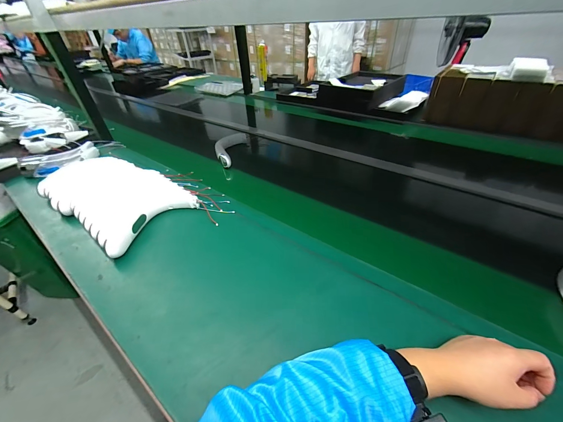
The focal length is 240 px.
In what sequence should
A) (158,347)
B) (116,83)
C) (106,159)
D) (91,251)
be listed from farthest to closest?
(116,83)
(106,159)
(91,251)
(158,347)

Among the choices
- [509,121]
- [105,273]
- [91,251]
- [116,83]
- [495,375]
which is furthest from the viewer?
[116,83]

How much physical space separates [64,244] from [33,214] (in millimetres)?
233

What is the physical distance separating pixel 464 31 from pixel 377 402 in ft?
6.983

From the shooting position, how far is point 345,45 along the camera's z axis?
87.34 inches

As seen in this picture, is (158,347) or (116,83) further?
(116,83)

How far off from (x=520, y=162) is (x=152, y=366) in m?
1.559

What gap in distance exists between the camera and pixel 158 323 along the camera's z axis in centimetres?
42.5

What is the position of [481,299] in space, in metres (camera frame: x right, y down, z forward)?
(0.439, 0.193, 0.535)

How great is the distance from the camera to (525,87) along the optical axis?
2.820 feet

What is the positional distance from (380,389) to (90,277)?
21.90 inches

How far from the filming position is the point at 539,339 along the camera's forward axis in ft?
1.474

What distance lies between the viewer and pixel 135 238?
589mm

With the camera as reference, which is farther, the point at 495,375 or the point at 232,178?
the point at 232,178

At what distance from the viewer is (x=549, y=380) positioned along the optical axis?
0.292 m

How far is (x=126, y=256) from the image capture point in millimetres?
551

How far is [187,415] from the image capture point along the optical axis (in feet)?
1.059

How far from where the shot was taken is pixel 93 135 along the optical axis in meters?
1.051

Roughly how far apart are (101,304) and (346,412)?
45.1 centimetres

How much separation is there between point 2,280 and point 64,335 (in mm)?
512

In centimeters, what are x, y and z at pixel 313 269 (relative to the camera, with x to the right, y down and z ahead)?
(6.4, 11.5, 48.1)

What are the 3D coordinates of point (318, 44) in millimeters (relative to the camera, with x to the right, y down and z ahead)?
(354, -1582, 2311)
